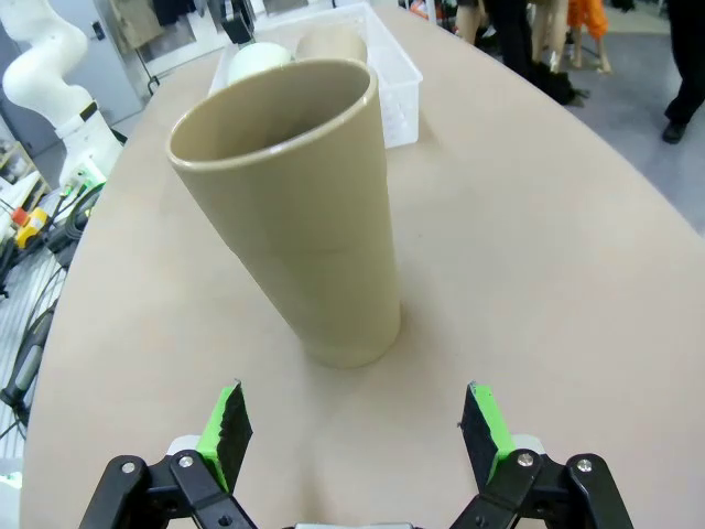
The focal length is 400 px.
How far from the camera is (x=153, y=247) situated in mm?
365

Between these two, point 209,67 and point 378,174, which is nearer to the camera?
point 378,174

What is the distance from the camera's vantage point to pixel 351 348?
0.727 feet

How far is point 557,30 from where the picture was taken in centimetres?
168.7

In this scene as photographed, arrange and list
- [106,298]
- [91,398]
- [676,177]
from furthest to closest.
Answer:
[676,177], [106,298], [91,398]

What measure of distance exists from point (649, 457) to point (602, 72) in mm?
2947

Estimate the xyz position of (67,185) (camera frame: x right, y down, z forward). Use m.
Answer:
(-0.658, -0.213, 0.739)

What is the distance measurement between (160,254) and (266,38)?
35.5cm

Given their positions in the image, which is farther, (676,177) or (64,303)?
(676,177)

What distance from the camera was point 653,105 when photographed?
180.7 cm

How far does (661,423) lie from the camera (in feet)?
0.55

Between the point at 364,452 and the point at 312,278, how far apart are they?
0.10 meters

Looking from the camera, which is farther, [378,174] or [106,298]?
[106,298]

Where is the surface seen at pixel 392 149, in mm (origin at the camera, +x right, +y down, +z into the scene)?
(39, -127, 381)

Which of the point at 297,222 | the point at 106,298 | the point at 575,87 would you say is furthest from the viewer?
the point at 575,87

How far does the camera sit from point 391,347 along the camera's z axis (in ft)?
0.80

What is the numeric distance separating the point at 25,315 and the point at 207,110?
725 mm

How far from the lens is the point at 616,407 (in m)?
0.18

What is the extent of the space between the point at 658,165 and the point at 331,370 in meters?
2.02

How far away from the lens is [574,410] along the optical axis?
0.19m

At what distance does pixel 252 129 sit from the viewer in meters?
0.18

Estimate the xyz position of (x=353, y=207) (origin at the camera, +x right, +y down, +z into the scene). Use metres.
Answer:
(0.000, -0.026, 0.148)

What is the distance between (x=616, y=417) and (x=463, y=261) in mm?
147
